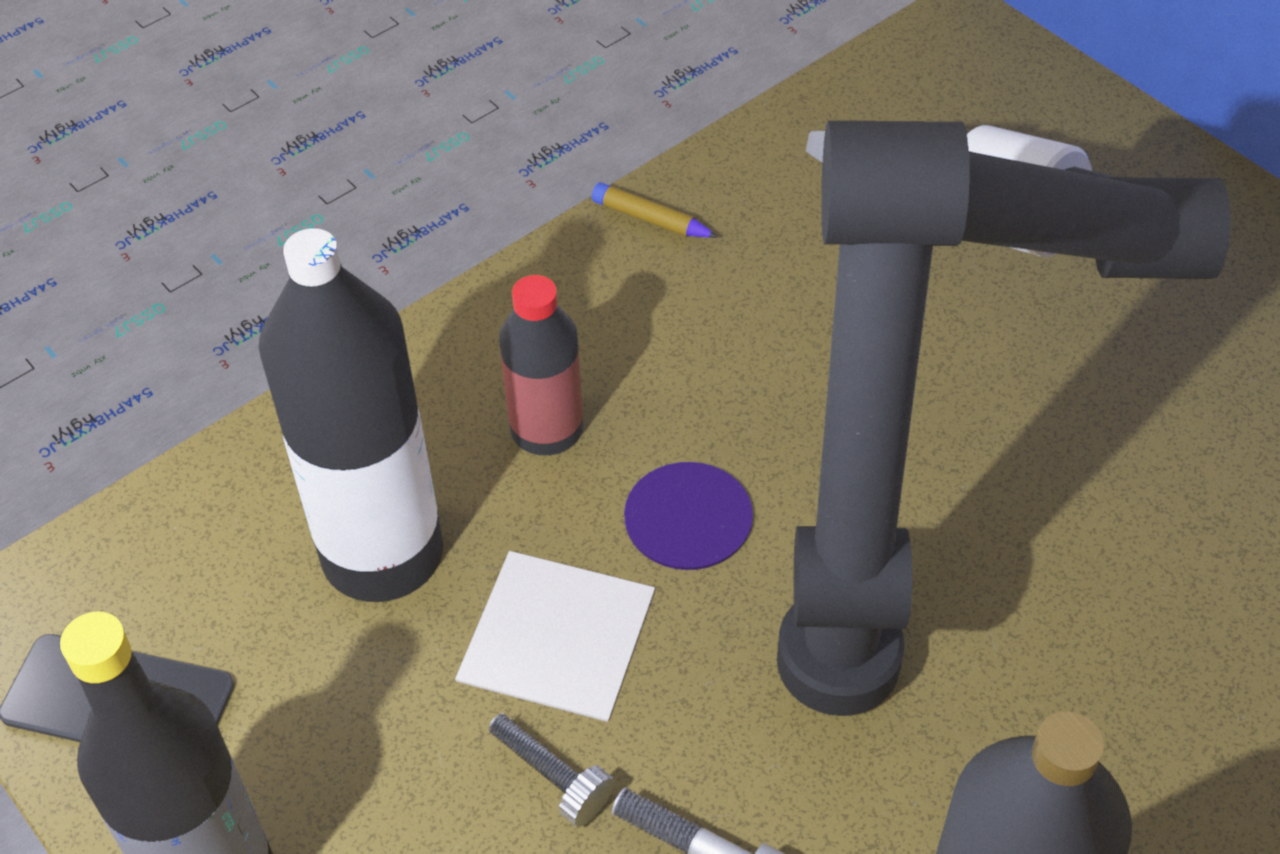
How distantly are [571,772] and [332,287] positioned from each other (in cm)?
34.4

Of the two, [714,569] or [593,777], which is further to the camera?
[714,569]

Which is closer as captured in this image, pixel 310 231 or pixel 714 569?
pixel 310 231

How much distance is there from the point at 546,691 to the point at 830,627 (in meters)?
0.201

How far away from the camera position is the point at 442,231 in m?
2.277

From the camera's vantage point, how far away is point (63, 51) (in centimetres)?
251.0

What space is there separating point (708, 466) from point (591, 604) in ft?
0.475

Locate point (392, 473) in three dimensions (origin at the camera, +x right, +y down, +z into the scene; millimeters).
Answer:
(-158, 30, 1110)

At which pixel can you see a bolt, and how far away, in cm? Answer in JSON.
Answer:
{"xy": [675, 827], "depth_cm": 107.8}

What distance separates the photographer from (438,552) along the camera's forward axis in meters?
1.225

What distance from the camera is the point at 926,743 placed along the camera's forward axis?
44.89 inches

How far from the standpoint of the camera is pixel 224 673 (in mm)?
1171

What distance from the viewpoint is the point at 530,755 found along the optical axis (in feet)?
3.651

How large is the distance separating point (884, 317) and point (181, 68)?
1806 mm

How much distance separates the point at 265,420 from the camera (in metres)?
1.314

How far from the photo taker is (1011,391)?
1321 millimetres

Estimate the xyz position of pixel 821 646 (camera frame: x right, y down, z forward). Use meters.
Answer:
(0.118, 0.142, 1.124)

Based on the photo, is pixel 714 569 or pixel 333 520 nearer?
pixel 333 520
